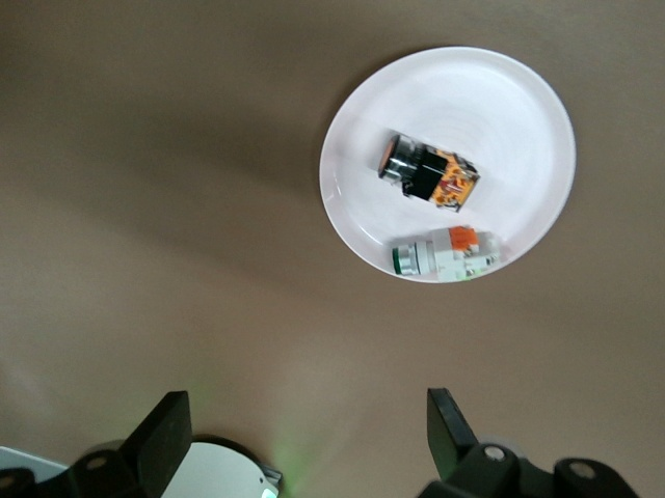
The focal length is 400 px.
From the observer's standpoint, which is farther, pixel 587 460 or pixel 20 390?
pixel 20 390

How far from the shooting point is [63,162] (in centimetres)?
35.6

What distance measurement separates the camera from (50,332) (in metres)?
0.481

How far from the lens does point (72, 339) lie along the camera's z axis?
0.482 meters

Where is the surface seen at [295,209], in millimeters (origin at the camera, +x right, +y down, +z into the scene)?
(-34, -36, 348)

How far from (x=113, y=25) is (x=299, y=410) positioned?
0.428 m

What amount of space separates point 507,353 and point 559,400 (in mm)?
90

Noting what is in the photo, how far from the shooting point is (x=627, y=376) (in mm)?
391

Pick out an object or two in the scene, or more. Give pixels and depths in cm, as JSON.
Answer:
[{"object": "switch", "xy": [429, 172], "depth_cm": 28.3}]

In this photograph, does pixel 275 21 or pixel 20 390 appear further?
pixel 20 390

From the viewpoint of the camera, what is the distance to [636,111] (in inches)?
10.73

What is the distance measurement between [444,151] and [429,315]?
16.3 cm

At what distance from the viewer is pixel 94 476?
9.7 cm

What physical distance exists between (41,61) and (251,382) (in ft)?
1.212

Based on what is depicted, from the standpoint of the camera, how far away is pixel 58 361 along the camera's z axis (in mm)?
510

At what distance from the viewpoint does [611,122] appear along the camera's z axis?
278 mm

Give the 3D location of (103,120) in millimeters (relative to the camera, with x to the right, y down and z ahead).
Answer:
(-192, -108, 331)
